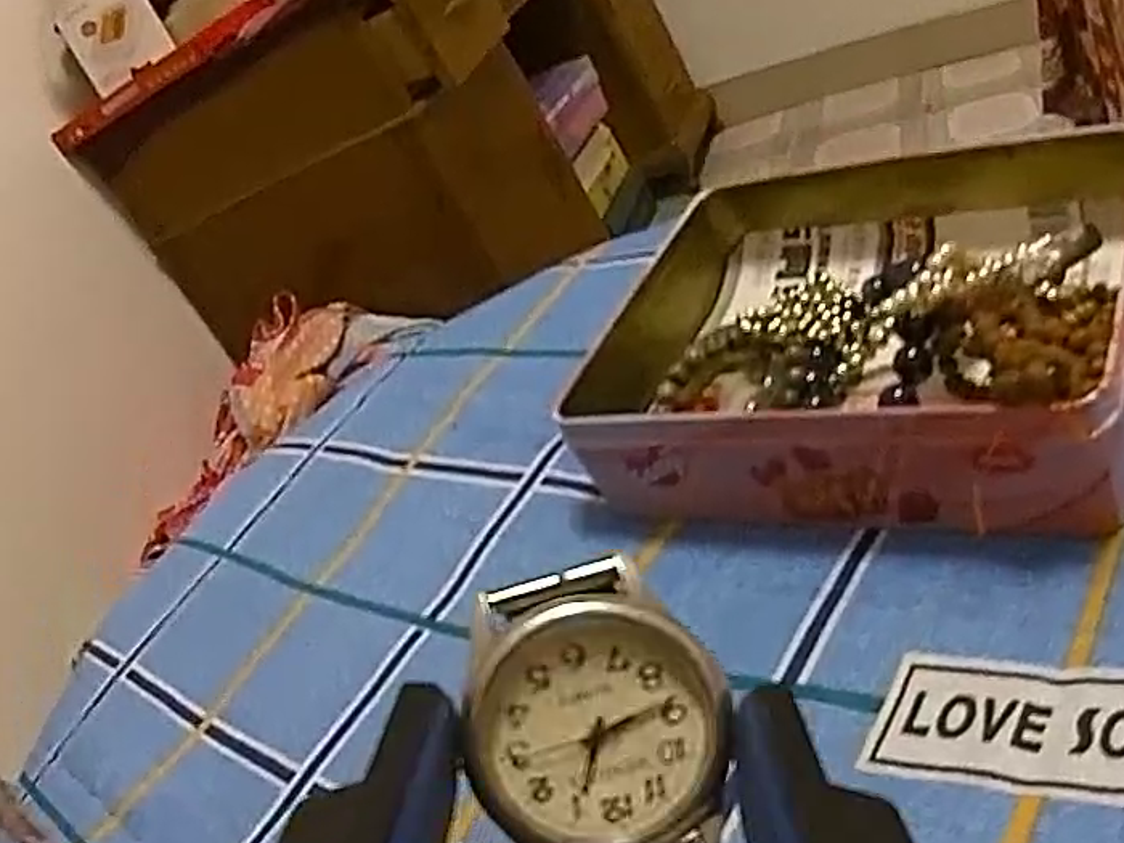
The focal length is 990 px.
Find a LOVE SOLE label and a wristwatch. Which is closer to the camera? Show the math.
LOVE SOLE label: pixel (956, 718), depth ≈ 23.2 cm
Wristwatch: pixel (599, 712), depth ≈ 11.8 cm
Compare the depths: 11.8 < 23.2
Closer to the camera: wristwatch
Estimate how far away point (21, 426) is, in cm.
123.6
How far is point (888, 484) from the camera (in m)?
0.278
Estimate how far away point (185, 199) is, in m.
1.395
